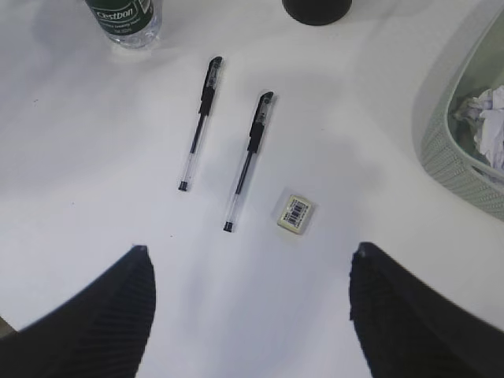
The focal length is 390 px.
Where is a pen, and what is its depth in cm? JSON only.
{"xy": [210, 82], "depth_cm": 40.7}
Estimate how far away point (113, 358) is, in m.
0.088
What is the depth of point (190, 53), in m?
0.426
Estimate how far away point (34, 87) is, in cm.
42.4
